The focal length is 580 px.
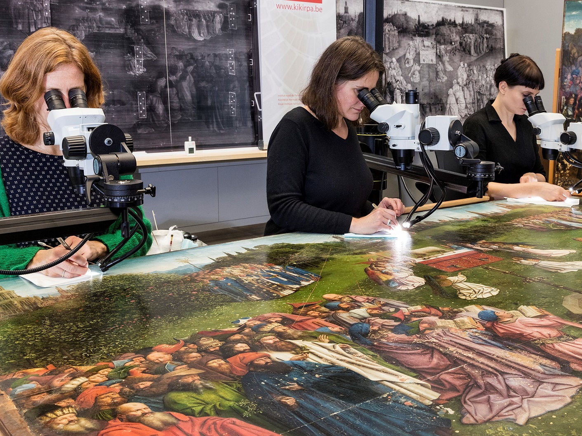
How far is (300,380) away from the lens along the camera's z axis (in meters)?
0.98

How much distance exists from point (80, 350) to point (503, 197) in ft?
6.94

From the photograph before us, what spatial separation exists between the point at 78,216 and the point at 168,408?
0.70m

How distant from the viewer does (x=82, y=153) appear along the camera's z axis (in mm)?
1402

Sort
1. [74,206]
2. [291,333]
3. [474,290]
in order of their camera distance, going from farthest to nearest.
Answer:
[74,206]
[474,290]
[291,333]

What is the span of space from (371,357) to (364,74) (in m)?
1.43

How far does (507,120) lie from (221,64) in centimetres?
238

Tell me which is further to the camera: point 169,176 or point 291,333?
point 169,176

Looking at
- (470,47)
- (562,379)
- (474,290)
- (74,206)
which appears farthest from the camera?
(470,47)

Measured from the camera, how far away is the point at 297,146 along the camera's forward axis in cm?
223

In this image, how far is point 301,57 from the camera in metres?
4.80

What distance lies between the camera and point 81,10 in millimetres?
4064

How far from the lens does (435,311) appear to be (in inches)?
50.0

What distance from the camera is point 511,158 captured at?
3.00 m

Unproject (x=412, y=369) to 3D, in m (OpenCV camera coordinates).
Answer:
(0.21, 0.26, 1.00)

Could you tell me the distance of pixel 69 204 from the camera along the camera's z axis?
2.01 m

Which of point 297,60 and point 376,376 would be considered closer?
point 376,376

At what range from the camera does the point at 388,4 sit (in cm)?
532

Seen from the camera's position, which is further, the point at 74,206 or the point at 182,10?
the point at 182,10

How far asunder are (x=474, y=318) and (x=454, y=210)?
49.1 inches

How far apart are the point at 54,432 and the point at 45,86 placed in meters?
1.26

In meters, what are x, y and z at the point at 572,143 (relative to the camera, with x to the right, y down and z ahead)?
(1.09, -0.29, 2.21)

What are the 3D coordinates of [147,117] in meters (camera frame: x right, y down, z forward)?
(-1.06, -0.75, 4.39)
